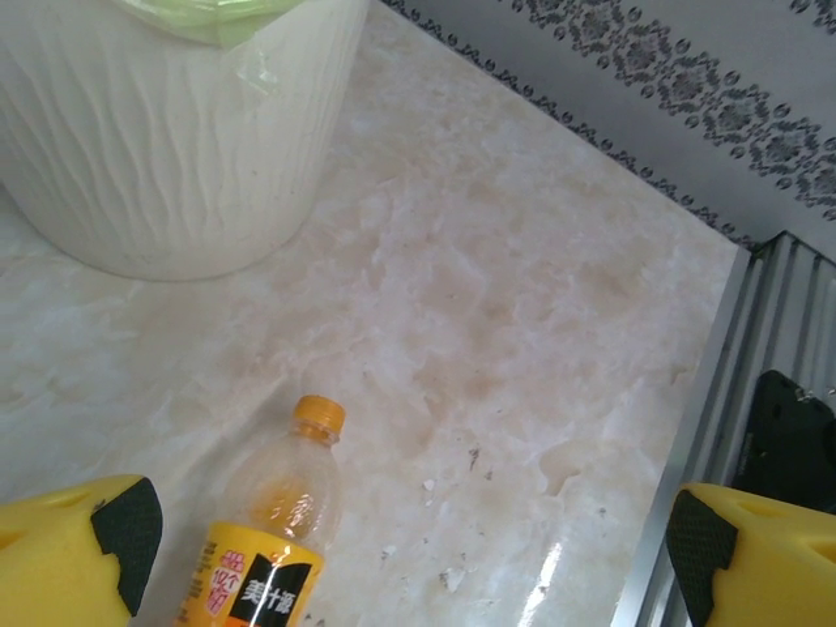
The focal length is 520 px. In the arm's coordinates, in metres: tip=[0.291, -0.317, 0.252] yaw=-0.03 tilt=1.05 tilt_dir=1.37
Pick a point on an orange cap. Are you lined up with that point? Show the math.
Orange cap: at (315, 410)
Going straight down, the gripper lands at: (303, 587)
Gap right in the image ≈ -0.003 m
Gap up in the image ≈ 0.092 m
Image right, in the arm's axes = (cos(yaw), sin(yaw)) = (cos(-0.03), sin(-0.03)) = (1.000, -0.030)
Image up, in the arm's axes = (-sin(yaw), cos(yaw)) = (0.030, 1.000)
Move = gap right × image right + gap up × image up = -0.003 × (1.000, -0.030) + 0.092 × (0.030, 1.000) = (0.000, 0.092) m
Goal = tip + move = (0.291, -0.317) + (0.000, 0.092) = (0.291, -0.225) m
Length of the move = √(0.000² + 0.092²) = 0.092 m
Lined up (within 0.02 m)? 0.092 ≥ 0.02, so no
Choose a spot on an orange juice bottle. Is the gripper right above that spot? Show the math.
Orange juice bottle: at (259, 564)
Going straight down, the gripper lands at: (303, 587)
Gap right in the image ≈ -0.021 m
Gap up in the image ≈ 0.008 m
Image right, in the arm's axes = (cos(yaw), sin(yaw)) = (cos(-0.03), sin(-0.03)) = (1.000, -0.030)
Image up, in the arm's axes = (-sin(yaw), cos(yaw)) = (0.030, 1.000)
Move = gap right × image right + gap up × image up = -0.021 × (1.000, -0.030) + 0.008 × (0.030, 1.000) = (-0.021, 0.009) m
Goal = tip + move = (0.291, -0.317) + (-0.021, 0.009) = (0.270, -0.308) m
Length of the move = √((-0.021)² + 0.009²) = 0.023 m
Lined up (within 0.02 m)? 0.023 ≥ 0.02, so no
